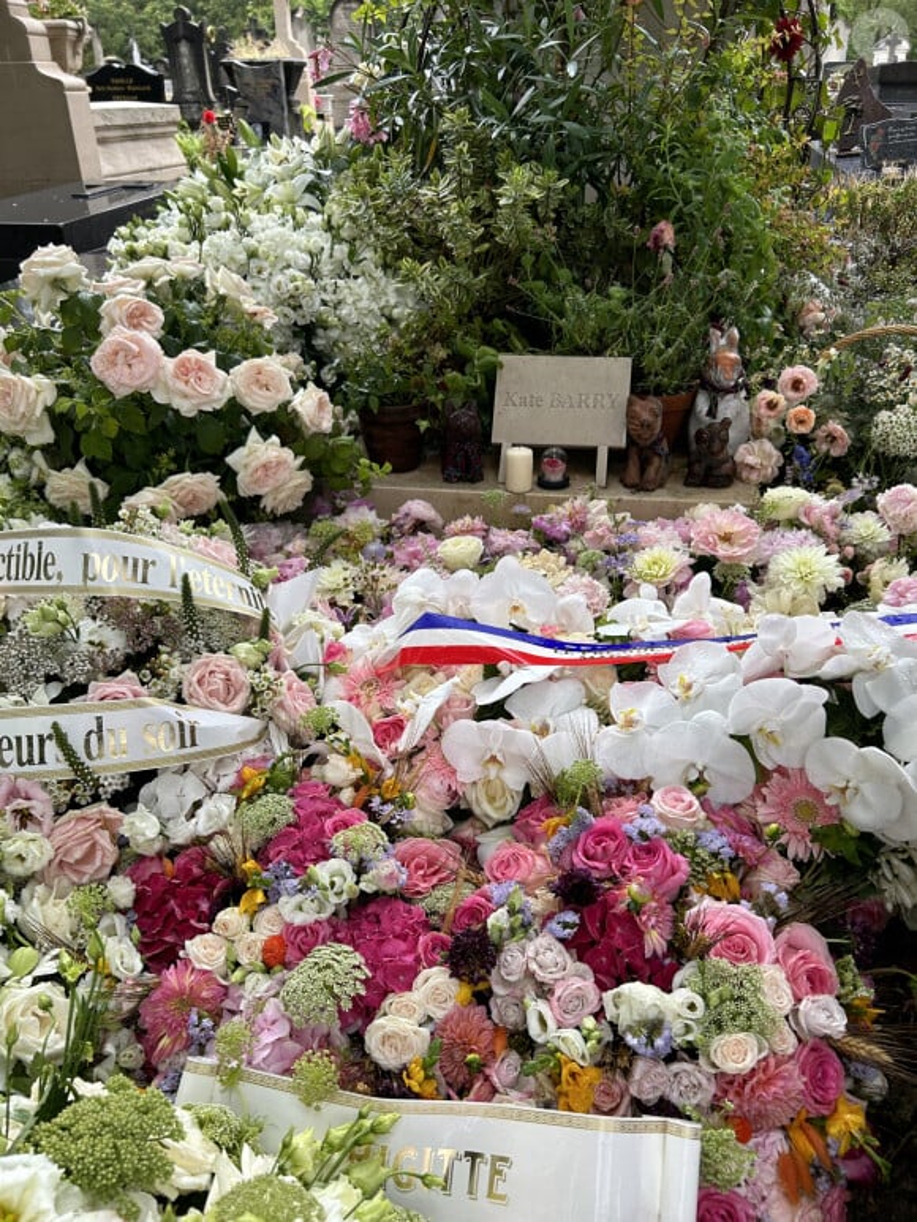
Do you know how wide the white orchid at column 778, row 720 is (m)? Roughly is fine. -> 0.1 metres.
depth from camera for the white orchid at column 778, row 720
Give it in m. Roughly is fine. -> 1.5 metres.
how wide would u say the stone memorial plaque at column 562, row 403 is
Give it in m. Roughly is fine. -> 0.2 metres.
